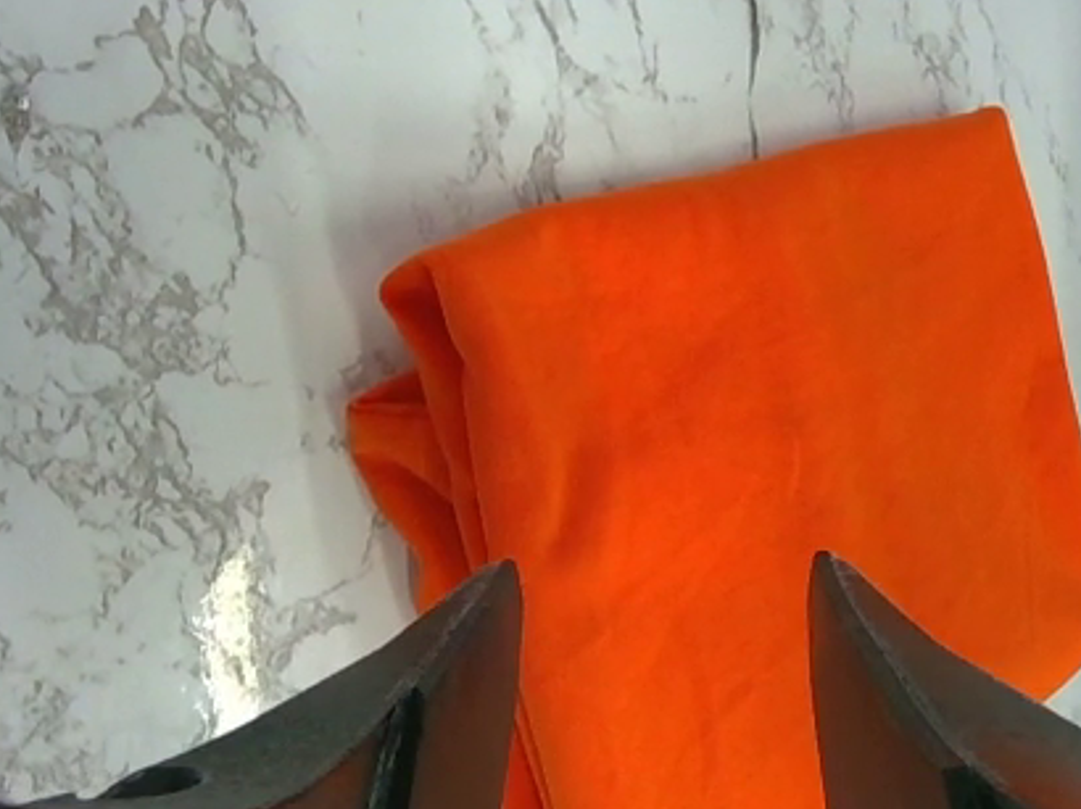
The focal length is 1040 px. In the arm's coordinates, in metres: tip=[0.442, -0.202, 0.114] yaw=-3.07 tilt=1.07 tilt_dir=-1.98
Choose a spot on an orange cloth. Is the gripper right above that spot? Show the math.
Orange cloth: pixel (689, 383)
Where the gripper would land: (371, 549)
Gap right in the image ≈ 0.068 m
Gap up in the image ≈ 0.038 m
Image right, in the arm's axes = (cos(yaw), sin(yaw)) = (cos(-3.07), sin(-3.07)) = (-0.997, -0.072)
Image up, in the arm's axes = (-sin(yaw), cos(yaw)) = (0.072, -0.997)
Move = gap right · image right + gap up · image up = 0.068 · (-0.997, -0.072) + 0.038 · (0.072, -0.997) = (-0.065, -0.043) m
Target = tip + move = (0.442, -0.202) + (-0.065, -0.043) = (0.377, -0.245) m
Length of the move = √((-0.065)² + (-0.043)²) = 0.078 m
Lined up (within 0.02 m)? 0.078 ≥ 0.02, so no
